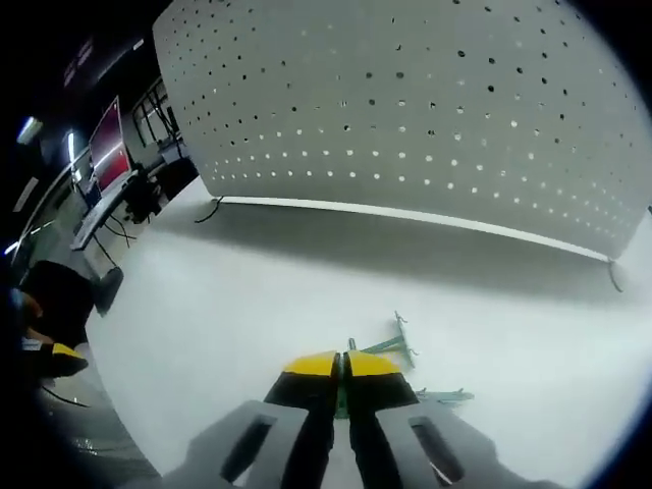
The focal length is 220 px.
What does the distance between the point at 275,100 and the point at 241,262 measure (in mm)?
180

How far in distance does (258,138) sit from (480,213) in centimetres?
26.3

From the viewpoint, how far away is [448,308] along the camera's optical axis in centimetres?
15.7

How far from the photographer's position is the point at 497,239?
0.194m

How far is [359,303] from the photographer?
17.4cm

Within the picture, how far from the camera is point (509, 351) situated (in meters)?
0.117

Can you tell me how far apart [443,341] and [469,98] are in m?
0.195

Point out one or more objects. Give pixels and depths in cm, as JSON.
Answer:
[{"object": "white perforated mounting plate", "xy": [428, 102], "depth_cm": 13.5}]

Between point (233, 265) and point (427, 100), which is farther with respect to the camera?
point (233, 265)

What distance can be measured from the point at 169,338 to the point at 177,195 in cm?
41.5

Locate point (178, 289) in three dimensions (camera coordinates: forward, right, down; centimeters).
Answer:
(21.0, -19.9, 4.9)

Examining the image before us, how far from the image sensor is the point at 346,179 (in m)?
0.225

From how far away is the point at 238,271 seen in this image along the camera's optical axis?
21.7 centimetres

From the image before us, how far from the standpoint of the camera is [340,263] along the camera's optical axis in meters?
0.206

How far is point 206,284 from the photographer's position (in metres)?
0.210

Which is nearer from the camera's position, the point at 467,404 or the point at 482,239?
the point at 467,404

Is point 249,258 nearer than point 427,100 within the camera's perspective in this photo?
No

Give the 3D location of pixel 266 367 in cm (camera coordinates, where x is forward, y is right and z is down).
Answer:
(14.5, -5.7, 9.2)
